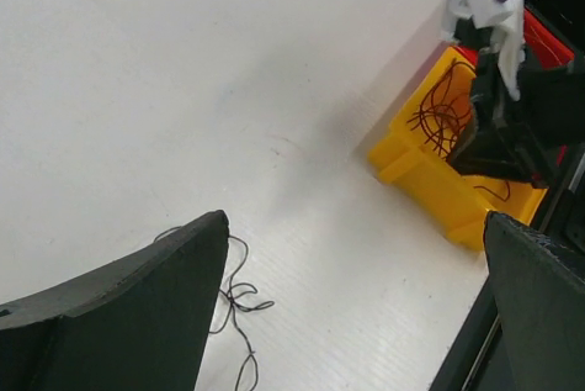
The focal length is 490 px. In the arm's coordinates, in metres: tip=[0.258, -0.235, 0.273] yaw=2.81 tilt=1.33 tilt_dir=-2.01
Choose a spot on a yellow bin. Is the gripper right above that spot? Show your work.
Yellow bin: pixel (408, 159)
Going straight down, the gripper lands at: (222, 316)
Offset right in the picture ≈ 0.134 m
Offset up in the picture ≈ 0.130 m
Picture right, in the arm's axes = (cos(yaw), sin(yaw)) = (cos(2.81), sin(2.81)) = (-0.946, 0.326)
Picture up, in the arm's axes = (-sin(yaw), cos(yaw)) = (-0.326, -0.946)
Move = offset right × picture right + offset up × picture up = 0.134 × (-0.946, 0.326) + 0.130 × (-0.326, -0.946) = (-0.169, -0.079) m
New position = tip + move = (0.258, -0.235) + (-0.169, -0.079) = (0.089, -0.314) m
Length of the move = √((-0.169)² + (-0.079)²) = 0.187 m
Lined up (within 0.02 m)? 0.187 ≥ 0.02, so no
